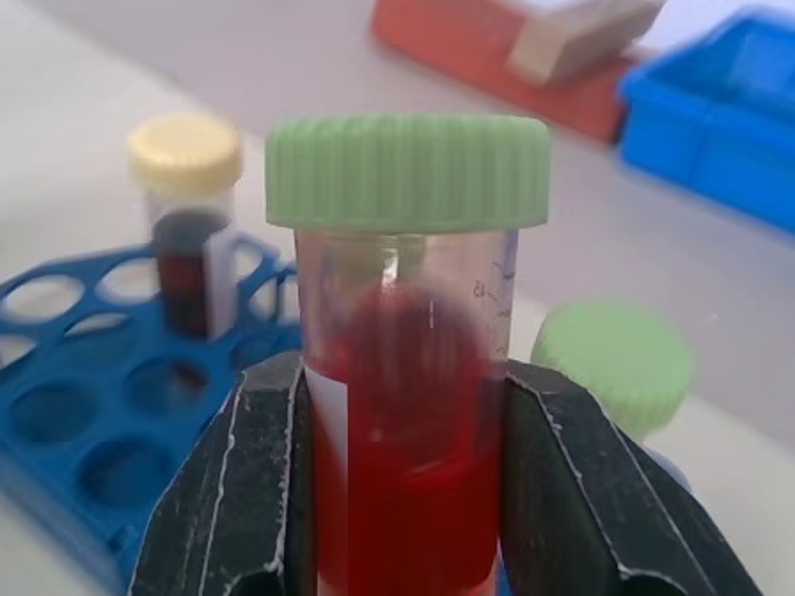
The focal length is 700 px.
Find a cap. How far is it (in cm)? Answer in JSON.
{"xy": [451, 174], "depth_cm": 7.0}
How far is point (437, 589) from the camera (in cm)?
8.4
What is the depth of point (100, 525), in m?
0.192
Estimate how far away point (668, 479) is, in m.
0.067
